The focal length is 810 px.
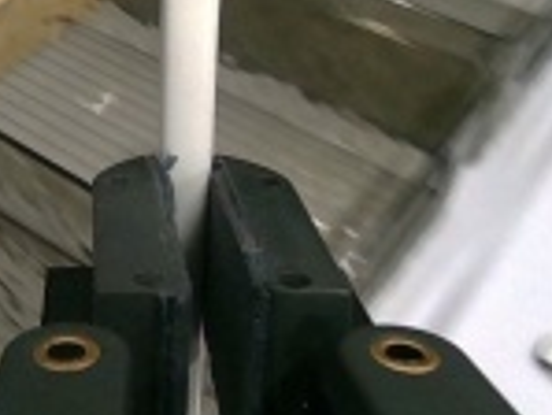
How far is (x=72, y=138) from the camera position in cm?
40.6

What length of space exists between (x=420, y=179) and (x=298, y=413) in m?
0.262

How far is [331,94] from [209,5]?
0.330 m

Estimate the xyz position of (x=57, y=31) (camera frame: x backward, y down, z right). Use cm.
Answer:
(-46.5, -10.6, -13.1)

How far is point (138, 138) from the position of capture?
1.354ft

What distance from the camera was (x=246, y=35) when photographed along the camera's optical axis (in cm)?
42.3

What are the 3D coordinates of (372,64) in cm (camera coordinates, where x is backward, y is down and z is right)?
(-39.5, -6.8, 4.3)

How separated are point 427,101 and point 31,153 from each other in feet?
0.639

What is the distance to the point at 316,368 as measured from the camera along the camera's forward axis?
0.258 ft

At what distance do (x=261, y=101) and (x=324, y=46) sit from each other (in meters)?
0.053

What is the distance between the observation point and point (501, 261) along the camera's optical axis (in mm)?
384

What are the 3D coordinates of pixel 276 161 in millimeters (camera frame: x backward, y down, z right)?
(-409, -23, -2)

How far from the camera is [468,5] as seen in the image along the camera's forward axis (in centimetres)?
51.7

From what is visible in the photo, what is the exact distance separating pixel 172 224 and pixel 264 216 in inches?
0.41

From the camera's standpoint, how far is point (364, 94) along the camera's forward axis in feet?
1.354

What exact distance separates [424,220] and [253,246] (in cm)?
29.8

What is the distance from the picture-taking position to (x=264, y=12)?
403 mm

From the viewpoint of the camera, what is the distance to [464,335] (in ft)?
1.162
